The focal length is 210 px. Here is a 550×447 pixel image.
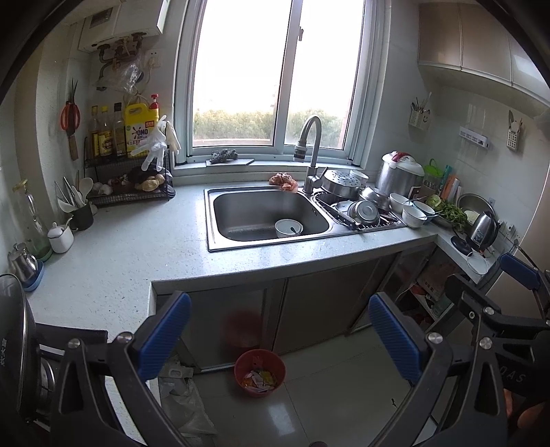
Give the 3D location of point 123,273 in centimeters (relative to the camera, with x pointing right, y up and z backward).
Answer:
(-38.2, -10.7, -41.9)

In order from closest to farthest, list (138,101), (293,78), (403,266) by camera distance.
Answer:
(138,101) < (293,78) < (403,266)

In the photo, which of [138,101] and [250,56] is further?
[250,56]

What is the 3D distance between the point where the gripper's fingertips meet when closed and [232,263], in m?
0.40

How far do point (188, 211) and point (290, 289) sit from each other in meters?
0.43

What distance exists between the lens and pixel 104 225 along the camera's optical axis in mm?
555

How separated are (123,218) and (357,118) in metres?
1.23

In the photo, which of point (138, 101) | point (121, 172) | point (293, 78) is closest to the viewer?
point (138, 101)

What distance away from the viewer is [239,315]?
62.3 cm

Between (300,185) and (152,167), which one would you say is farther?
(300,185)

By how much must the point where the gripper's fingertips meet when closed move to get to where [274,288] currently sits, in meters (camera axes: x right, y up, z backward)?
(-0.005, -0.127, -0.442)

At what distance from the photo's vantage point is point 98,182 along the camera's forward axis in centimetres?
66.0

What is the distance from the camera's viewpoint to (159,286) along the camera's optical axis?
0.43 m

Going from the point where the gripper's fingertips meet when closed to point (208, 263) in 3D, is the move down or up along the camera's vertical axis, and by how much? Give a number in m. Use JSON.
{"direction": "down", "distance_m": 0.046}

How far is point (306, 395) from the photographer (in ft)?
2.71

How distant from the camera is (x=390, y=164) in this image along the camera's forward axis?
86.4 cm

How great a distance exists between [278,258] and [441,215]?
83.5cm

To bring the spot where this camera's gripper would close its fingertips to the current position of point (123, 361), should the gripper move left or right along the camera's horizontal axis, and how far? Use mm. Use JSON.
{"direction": "left", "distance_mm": 57}

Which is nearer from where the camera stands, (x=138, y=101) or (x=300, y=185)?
(x=138, y=101)

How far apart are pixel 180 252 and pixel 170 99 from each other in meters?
0.61

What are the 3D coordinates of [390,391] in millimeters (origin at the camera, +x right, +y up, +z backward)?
(652, -921, -810)

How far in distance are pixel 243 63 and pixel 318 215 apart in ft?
2.48

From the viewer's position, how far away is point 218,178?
2.919ft

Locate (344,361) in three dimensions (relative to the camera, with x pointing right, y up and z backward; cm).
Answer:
(38.9, -75.3, -100.1)

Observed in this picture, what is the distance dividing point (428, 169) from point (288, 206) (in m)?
1.03

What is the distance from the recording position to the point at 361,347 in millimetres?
1073

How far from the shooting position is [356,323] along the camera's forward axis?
1023 millimetres
